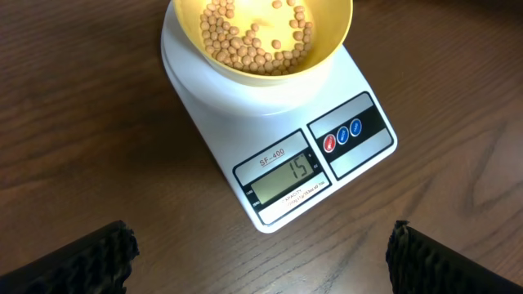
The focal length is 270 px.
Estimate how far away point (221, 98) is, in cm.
21.0
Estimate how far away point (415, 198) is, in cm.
25.2
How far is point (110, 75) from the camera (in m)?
0.23
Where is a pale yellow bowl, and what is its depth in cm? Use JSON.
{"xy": [331, 33], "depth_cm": 19.3}
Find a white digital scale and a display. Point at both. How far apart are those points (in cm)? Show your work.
White digital scale: at (292, 145), depth ≈ 22.2 cm
Display: at (289, 174), depth ≈ 21.9 cm
Difference across the image ≈ 2.4 cm
Depth difference = 22.2 - 21.9 = 0.3 cm
Distance = √(difference across the image² + depth difference²) = √(2.4² + 0.3²) = 2.4 cm
